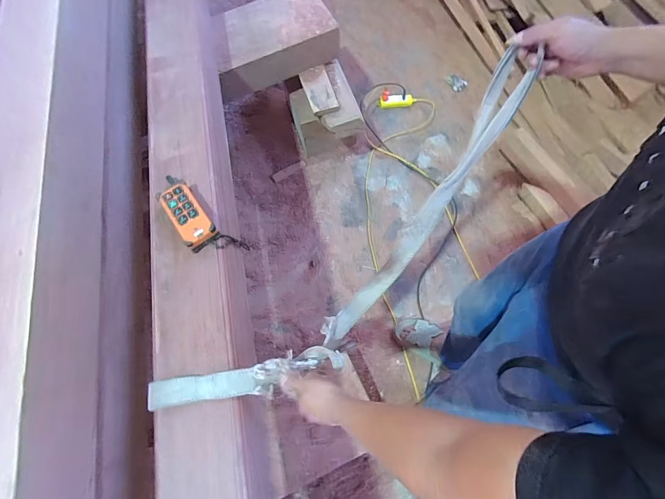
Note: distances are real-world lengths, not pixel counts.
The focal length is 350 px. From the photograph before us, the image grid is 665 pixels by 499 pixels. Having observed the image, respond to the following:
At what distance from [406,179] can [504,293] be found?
100.7cm

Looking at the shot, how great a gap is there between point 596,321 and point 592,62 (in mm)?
464

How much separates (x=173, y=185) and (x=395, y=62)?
5.448 ft

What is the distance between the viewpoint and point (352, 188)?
1.63m

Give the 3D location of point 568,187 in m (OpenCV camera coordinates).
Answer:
(1.009, -0.269, 1.518)

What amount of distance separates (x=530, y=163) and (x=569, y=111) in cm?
32.2

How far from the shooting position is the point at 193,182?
0.85 m

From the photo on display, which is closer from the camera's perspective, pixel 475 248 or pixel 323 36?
pixel 323 36

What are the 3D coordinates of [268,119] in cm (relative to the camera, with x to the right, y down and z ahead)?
(-33.5, -67.9, 180.2)

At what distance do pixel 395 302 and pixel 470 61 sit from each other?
59.84 inches

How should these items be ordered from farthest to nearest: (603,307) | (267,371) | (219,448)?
1. (219,448)
2. (267,371)
3. (603,307)

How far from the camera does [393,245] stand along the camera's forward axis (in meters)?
1.51

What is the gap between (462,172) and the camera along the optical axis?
0.74m

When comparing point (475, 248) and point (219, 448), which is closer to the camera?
point (219, 448)

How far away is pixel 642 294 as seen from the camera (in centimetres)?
21.2

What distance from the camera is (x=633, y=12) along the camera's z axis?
5.039 feet

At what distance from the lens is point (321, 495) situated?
120.8 centimetres

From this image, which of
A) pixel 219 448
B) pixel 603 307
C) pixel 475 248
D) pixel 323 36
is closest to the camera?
pixel 603 307

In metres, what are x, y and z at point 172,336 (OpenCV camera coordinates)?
(-0.335, 0.181, 0.734)

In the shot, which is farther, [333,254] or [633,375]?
[333,254]

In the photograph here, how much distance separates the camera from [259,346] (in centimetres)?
138.0

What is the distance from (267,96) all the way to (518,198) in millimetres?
1335

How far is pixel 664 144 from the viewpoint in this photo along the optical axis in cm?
25.9
